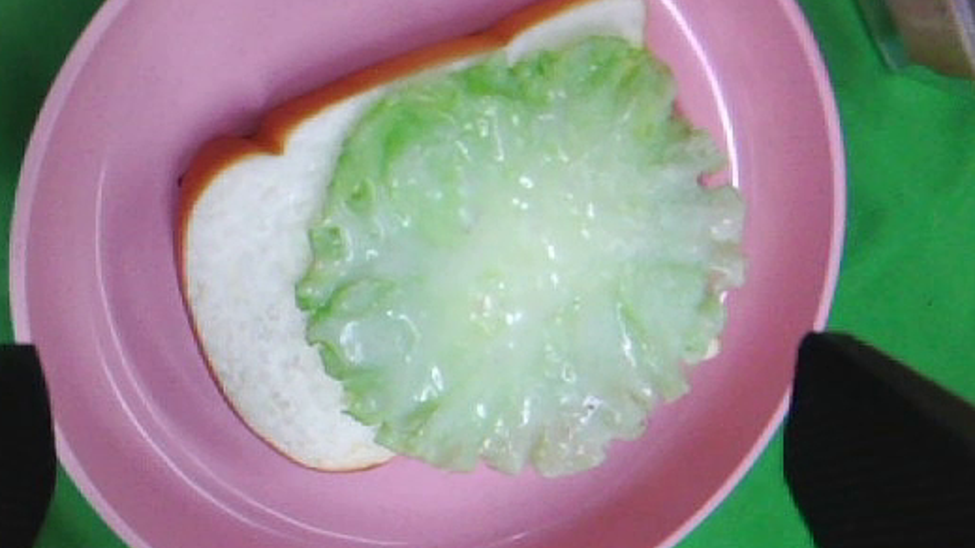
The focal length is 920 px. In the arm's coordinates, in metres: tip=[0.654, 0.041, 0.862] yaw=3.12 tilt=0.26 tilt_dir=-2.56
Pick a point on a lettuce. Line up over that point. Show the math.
Lettuce: at (525, 258)
Spot straight below the gripper: (314, 196)
Offset right in the image ≈ 0.053 m
Offset up in the image ≈ -0.018 m
Image right, in the arm's axes = (cos(yaw), sin(yaw)) = (cos(3.12), sin(3.12)) = (-1.000, 0.022)
Image up, in the arm's axes = (-sin(yaw), cos(yaw)) = (-0.022, -1.000)
Move = offset right * image right + offset up * image up = 0.053 * (-1.000, 0.022) + (-0.018) * (-0.022, -1.000) = (-0.053, 0.019) m
Goal = tip + move = (0.654, 0.041) + (-0.053, 0.019) = (0.601, 0.060) m
Distance to move = sqrt((-0.053)^2 + 0.019^2) = 0.056 m
Lined up before the move (within 0.02 m)? 0.056 >= 0.02, so no
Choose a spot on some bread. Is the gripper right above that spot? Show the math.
Bread: at (245, 295)
Spot straight below the gripper: (314, 196)
Offset right in the image ≈ -0.016 m
Offset up in the image ≈ -0.024 m
Image right, in the arm's axes = (cos(yaw), sin(yaw)) = (cos(3.12), sin(3.12)) = (-1.000, 0.022)
Image up, in the arm's axes = (-sin(yaw), cos(yaw)) = (-0.022, -1.000)
Move = offset right * image right + offset up * image up = -0.016 * (-1.000, 0.022) + (-0.024) * (-0.022, -1.000) = (0.017, 0.024) m
Goal = tip + move = (0.654, 0.041) + (0.017, 0.024) = (0.671, 0.065) m
Distance to move = sqrt(0.017^2 + 0.024^2) = 0.029 m
Lined up (within 0.02 m)? 0.029 >= 0.02, so no
